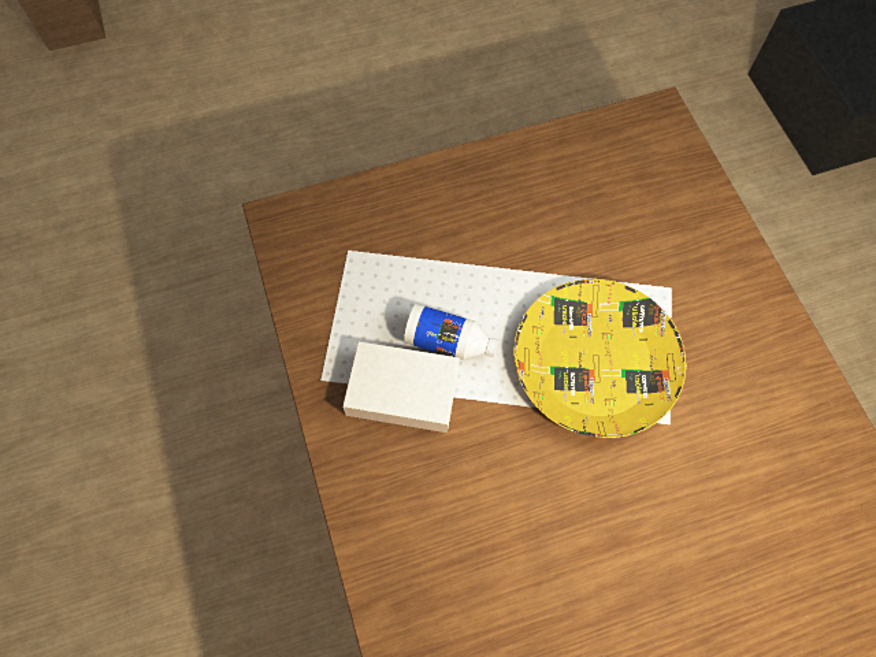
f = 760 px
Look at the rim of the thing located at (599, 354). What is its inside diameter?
26.0 centimeters
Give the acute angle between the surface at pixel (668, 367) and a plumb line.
54 degrees
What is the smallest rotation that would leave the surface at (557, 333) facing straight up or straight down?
1 degree
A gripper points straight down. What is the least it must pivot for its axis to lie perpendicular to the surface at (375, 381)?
0 degrees
